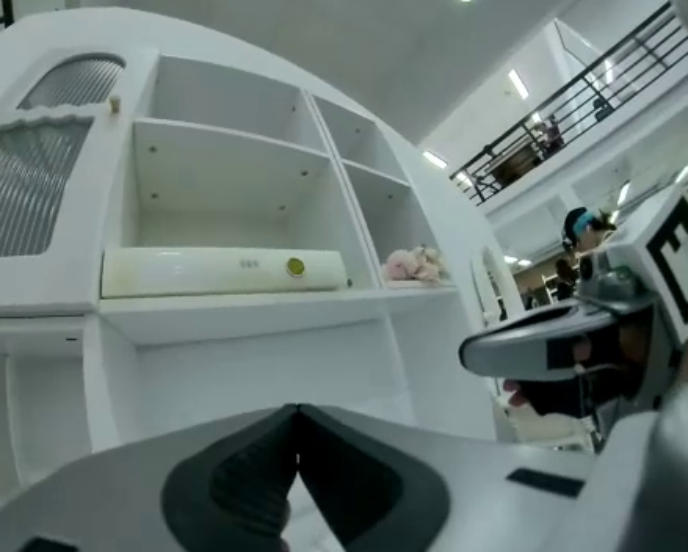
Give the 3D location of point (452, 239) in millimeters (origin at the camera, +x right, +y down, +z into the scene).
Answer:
(604, -205, 1306)

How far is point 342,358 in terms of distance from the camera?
589 millimetres

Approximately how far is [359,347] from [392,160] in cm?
56.9

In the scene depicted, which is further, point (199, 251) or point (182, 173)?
point (182, 173)

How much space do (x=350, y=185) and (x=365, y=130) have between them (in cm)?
44.1

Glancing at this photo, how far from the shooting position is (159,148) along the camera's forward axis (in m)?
0.305

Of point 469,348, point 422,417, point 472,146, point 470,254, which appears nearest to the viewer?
point 469,348

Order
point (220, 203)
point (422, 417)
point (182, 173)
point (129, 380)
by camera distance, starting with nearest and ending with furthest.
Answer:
point (129, 380)
point (182, 173)
point (220, 203)
point (422, 417)

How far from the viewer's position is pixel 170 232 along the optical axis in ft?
1.416

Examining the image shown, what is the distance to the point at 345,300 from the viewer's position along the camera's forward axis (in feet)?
1.178

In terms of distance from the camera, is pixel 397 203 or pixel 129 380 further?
pixel 397 203

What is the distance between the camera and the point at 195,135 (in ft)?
1.047

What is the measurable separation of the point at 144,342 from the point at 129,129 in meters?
0.353

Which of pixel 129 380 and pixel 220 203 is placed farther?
pixel 220 203

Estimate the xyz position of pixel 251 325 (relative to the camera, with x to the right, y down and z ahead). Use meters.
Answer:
(-0.151, 0.082, 0.363)

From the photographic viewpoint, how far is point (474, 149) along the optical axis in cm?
423.9

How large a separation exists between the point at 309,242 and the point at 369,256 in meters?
0.188

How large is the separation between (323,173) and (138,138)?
1.219 feet

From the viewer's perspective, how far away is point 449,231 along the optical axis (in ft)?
4.356

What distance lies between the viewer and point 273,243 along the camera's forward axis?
0.596 meters

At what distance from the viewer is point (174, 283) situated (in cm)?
21.2

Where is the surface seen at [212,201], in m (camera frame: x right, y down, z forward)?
(-0.296, -0.178, 0.478)

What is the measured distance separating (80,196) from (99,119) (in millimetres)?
157
